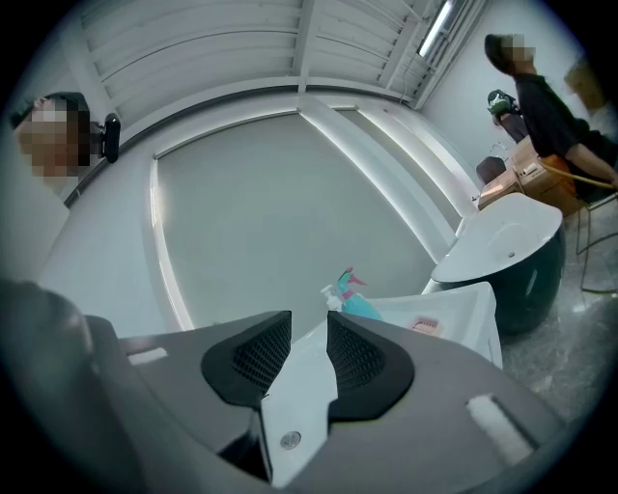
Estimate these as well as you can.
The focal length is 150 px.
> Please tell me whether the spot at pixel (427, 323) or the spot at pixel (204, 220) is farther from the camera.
spot at pixel (204, 220)
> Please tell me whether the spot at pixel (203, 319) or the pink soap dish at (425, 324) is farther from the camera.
spot at pixel (203, 319)
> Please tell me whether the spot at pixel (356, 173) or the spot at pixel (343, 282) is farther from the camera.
spot at pixel (356, 173)
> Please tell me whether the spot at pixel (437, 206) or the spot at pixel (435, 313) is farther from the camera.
spot at pixel (437, 206)
